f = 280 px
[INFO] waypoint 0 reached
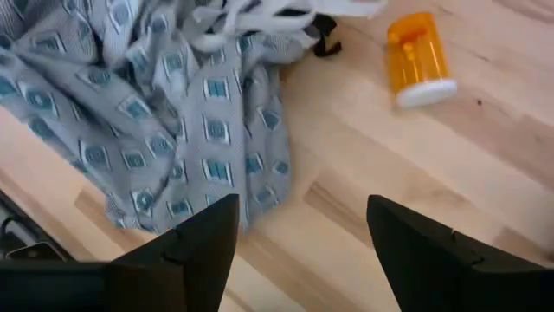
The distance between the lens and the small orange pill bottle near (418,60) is 9.1 inches.
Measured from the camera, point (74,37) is 7.2 inches away.
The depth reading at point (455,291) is 2.4 inches.
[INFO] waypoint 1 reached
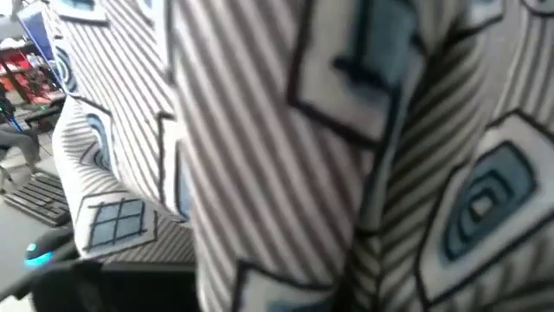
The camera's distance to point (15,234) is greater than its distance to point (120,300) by 31.4 inches.
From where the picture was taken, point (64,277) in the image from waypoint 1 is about 1.6 inches away.
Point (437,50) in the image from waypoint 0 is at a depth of 9.0 inches.
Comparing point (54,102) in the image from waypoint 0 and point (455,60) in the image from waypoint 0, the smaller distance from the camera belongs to point (54,102) in the image from waypoint 0.
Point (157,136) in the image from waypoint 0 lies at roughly 7.3 inches from the camera.
